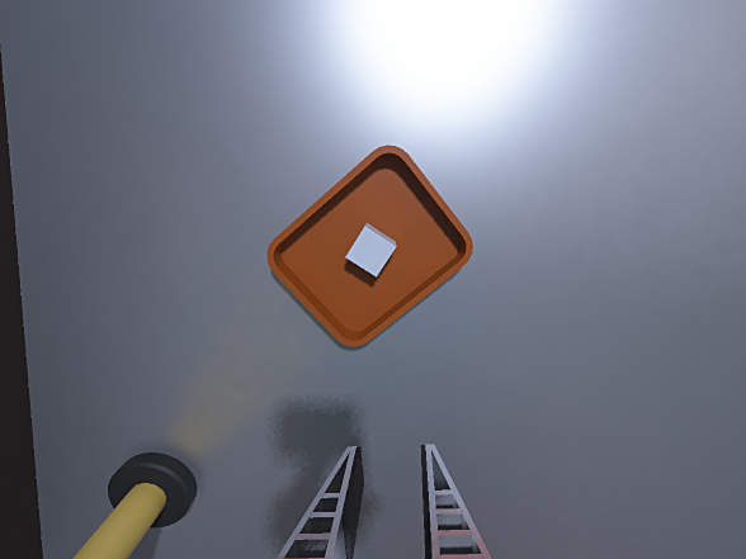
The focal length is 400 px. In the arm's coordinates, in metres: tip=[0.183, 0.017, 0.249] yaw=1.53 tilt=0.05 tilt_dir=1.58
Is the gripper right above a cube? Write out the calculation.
Cube: at (371, 250)
Going straight down, the gripper lands at: (391, 284)
Offset right in the picture ≈ -0.016 m
Offset up in the picture ≈ 0.040 m
Picture right, in the arm's axes = (cos(yaw), sin(yaw)) = (cos(1.53), sin(1.53)) = (0.041, 0.999)
Picture up, in the arm's axes = (-sin(yaw), cos(yaw)) = (-0.999, 0.041)
Move = offset right * picture right + offset up * picture up = -0.016 * (0.041, 0.999) + 0.040 * (-0.999, 0.041) = (-0.041, -0.014) m
New position = tip + move = (0.183, 0.017) + (-0.041, -0.014) = (0.142, 0.003) m
Length of the move = sqrt((-0.041)^2 + (-0.014)^2) = 0.043 m
Lined up (within 0.02 m)? 0.043 >= 0.02, so no
